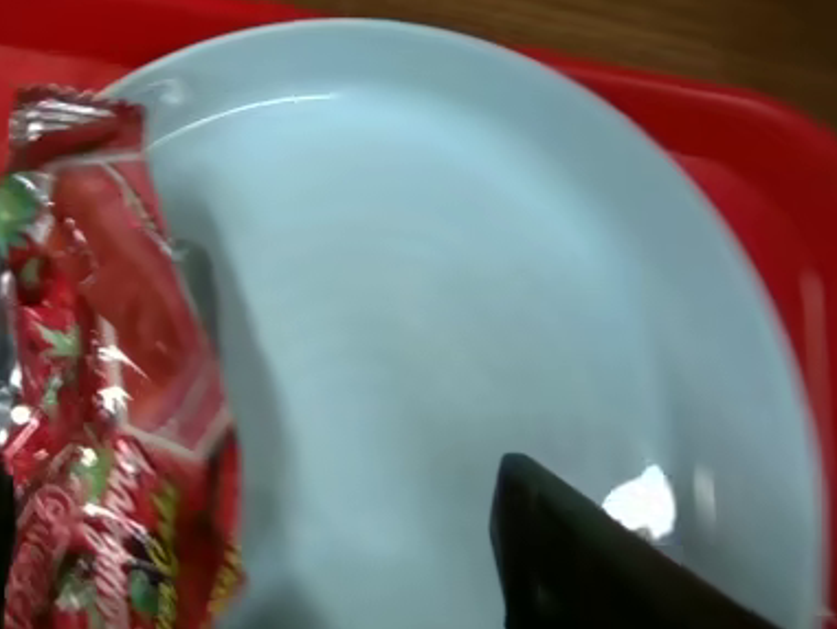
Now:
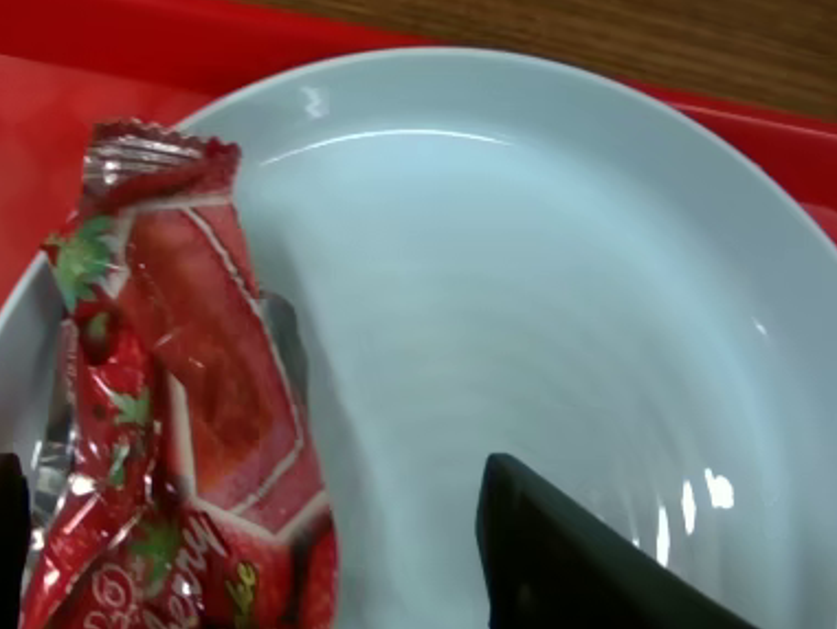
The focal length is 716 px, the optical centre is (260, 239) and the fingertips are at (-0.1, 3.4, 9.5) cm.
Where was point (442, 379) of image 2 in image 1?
[349, 315]
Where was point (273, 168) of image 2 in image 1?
[194, 132]
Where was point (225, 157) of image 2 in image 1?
[134, 116]
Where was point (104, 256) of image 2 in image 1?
[30, 206]
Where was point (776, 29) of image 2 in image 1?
[663, 0]
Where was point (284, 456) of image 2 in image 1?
[195, 380]
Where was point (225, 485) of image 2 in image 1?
[149, 411]
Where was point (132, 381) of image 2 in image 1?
[63, 320]
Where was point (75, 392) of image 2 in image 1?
[14, 333]
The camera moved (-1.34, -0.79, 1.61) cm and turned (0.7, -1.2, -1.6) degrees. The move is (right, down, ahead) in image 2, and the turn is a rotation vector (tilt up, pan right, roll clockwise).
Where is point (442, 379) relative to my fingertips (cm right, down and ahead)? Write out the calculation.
Same point in image 1: (349, 315)
Lens distortion: small
Without the rotation = (349, 315) rotated by (-0.7, 1.2, 1.6) degrees = (362, 327)
Disparity in x = 362 − 442 = -80 px
Pixels from centre = 362 − 260 = 102 px
Depth = (focal length × move right − pixels from centre × move ahead) ÷ disparity = (716 × (-1.34) − 102 × 1.61) ÷ (-80) = (-959.44 − 164.22) ÷ (-80) = -1123.66 ÷ (-80) = 14.0 cm
Right of the camera = (x − centre x) × depth ÷ focal length = (442 − 260) × 14.0 ÷ 716 = 3.6 cm
Down from the camera = (y − centre y) × depth ÷ focal length = (379 − 239) × 14.0 ÷ 716 = 2.7 cm
Offset = (right, down, depth) − fingertips = (3.6, 2.7, 14.0) − (-0.1, 3.4, 9.5) = (3.7, -0.7, 4.5) cm
Is that point where the fingertips would close? no
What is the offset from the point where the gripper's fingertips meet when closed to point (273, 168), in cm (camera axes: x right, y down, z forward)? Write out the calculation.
Same point in image 1: (194, 132)
Lens distortion: small
Without the rotation = (194, 132) rotated by (-0.7, 1.2, 1.6) degrees = (212, 140)
Disparity in x = 212 − 273 = -61 px
Pixels from centre = 212 − 260 = -48 px
Depth = (focal length × move right − pixels from centre × move ahead) ÷ disparity = (716 × (-1.34) − (-48) × 1.61) ÷ (-61) = (-959.44 − (-77.28)) ÷ (-61) = -882.16 ÷ (-61) = 14.5 cm
Right of the camera = (x − centre x) × depth ÷ focal length = (273 − 260) × 14.5 ÷ 716 = 0.3 cm
Down from the camera = (y − centre y) × depth ÷ focal length = (168 − 239) × 14.5 ÷ 716 = -1.4 cm
Offset = (right, down, depth) − fingertips = (0.3, -1.4, 14.5) − (-0.1, 3.4, 9.5) = (0.4, -4.8, 5.0) cm
Is that point where the fingertips would close? no
